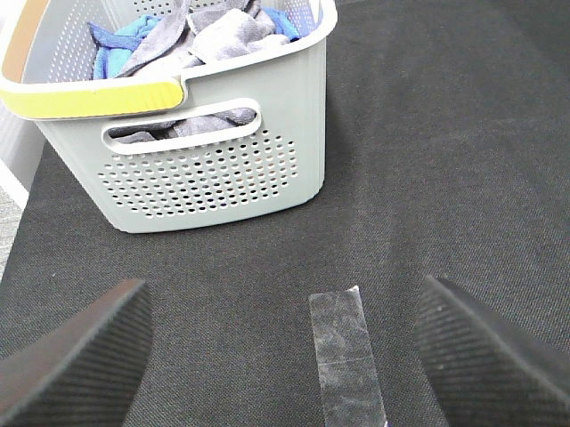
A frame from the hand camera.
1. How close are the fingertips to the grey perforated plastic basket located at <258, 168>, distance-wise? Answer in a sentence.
The gap between the jaw tips and the grey perforated plastic basket located at <258, 168> is about 28cm.
